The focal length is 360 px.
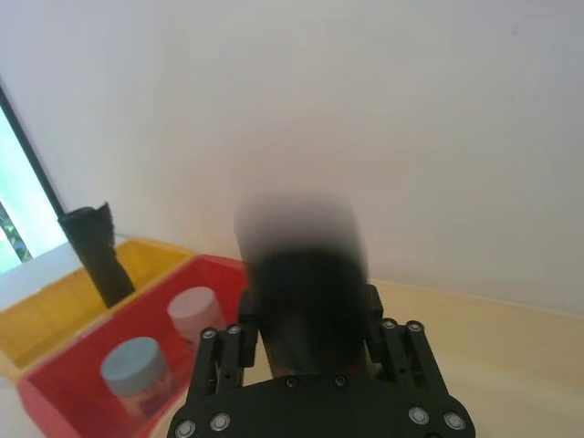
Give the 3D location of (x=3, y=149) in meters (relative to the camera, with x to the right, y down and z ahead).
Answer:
(-0.903, -0.216, 1.113)

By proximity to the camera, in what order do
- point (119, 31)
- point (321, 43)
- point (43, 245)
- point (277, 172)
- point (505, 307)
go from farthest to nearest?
point (43, 245) > point (119, 31) > point (277, 172) > point (321, 43) > point (505, 307)

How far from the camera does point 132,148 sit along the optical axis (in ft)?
2.071

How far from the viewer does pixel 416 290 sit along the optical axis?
34.2 cm

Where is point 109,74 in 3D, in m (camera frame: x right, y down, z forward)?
(-0.293, -0.232, 0.574)

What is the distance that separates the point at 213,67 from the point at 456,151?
0.299 meters

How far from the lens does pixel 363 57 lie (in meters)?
0.328

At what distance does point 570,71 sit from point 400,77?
0.401 feet

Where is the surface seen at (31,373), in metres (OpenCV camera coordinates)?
(-0.256, 0.153, 0.350)

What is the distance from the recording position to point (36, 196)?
1.070 m

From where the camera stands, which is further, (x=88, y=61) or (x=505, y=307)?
(x=88, y=61)

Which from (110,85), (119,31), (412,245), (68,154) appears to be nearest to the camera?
(412,245)

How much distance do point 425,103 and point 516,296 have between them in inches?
8.02

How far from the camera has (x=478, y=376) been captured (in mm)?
325

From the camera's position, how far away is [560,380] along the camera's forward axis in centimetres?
29.3

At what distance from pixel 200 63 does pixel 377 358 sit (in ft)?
1.390

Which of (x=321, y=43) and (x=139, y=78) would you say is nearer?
(x=321, y=43)

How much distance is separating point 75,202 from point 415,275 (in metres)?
0.856

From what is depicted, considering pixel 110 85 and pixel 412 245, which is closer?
pixel 412 245

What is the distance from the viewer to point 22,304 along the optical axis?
1.611 feet

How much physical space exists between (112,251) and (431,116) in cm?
44.4

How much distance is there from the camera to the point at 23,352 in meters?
0.494

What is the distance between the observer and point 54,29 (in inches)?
24.16
